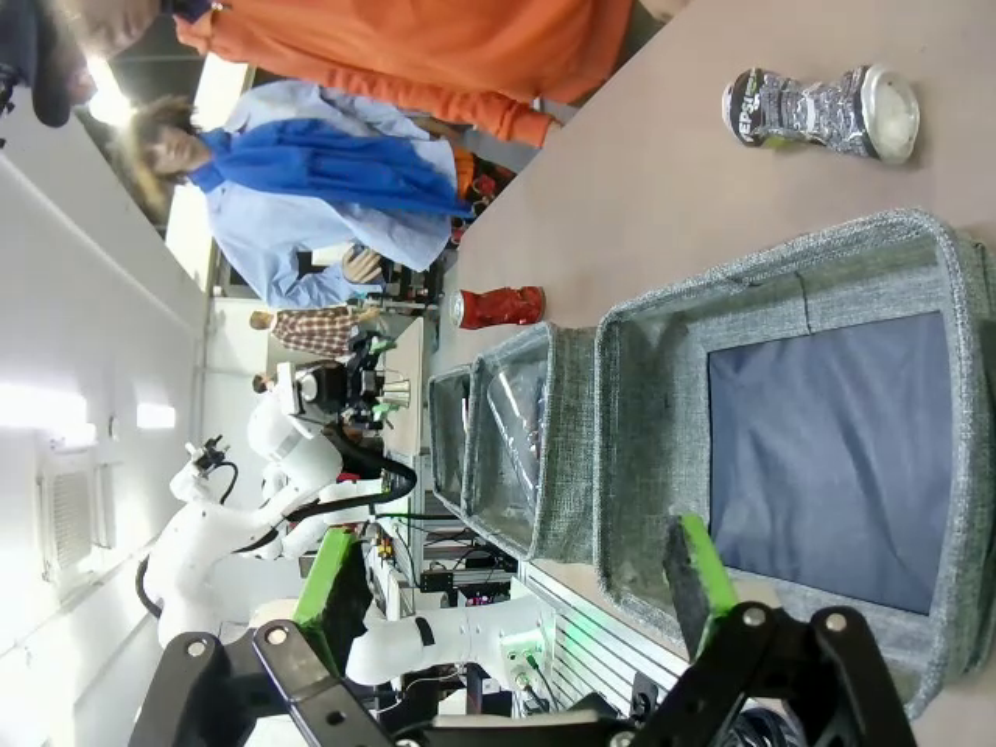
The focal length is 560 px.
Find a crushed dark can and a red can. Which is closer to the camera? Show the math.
Crushed dark can: at (866, 112), depth ≈ 22.1 cm
Red can: at (506, 304), depth ≈ 75.2 cm
Compare the depths: 22.1 < 75.2
Answer: crushed dark can
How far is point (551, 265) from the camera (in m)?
0.74
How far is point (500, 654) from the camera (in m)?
0.97
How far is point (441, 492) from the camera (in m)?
1.00
